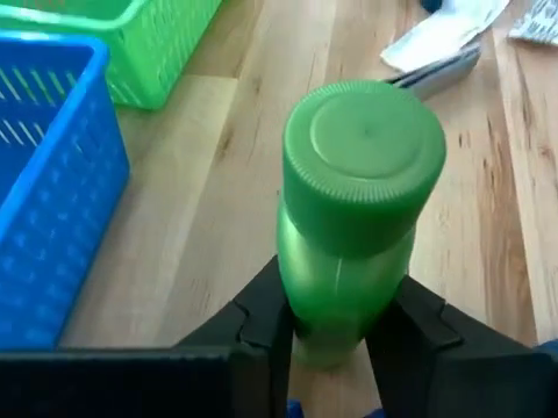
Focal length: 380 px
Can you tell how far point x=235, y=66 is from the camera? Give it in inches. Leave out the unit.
8

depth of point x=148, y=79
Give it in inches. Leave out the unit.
7

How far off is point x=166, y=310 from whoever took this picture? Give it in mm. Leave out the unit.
138

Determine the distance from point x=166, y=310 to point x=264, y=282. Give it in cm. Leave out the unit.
7

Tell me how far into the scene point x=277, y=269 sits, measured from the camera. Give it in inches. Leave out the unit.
4

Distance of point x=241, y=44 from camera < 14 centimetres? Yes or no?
no

